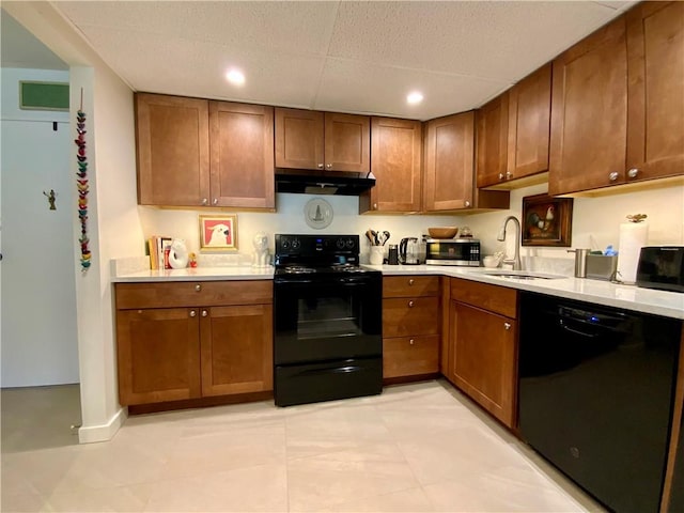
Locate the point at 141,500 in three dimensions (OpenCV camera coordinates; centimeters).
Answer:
(-87, 107, 129)

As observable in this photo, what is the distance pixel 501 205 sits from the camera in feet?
8.21

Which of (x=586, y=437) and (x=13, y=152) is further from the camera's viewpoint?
(x=13, y=152)

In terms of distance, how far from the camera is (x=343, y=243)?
8.86 ft

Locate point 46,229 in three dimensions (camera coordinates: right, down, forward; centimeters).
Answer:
(-223, -21, 223)

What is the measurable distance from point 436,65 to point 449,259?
152 centimetres

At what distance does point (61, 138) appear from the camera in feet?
7.22

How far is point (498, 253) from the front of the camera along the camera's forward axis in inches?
98.0

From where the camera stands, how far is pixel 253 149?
2.30m

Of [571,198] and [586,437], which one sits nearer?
[586,437]

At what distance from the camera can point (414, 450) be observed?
1612mm

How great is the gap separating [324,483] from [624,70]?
2423mm

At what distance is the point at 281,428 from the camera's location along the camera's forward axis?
1814 mm

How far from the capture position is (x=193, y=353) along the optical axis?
1941mm

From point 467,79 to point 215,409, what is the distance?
9.20 feet

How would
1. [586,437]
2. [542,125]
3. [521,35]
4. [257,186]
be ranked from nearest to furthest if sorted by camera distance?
[586,437]
[521,35]
[542,125]
[257,186]

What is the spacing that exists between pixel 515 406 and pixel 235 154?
2.51 meters

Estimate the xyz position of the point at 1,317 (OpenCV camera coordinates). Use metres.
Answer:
(-2.56, 0.46, 2.22)

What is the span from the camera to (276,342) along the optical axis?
202cm

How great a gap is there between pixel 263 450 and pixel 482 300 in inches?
61.7

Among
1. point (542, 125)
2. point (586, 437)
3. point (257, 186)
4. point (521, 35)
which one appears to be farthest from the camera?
point (257, 186)

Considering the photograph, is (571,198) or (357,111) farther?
(357,111)

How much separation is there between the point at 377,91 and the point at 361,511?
2.42 metres
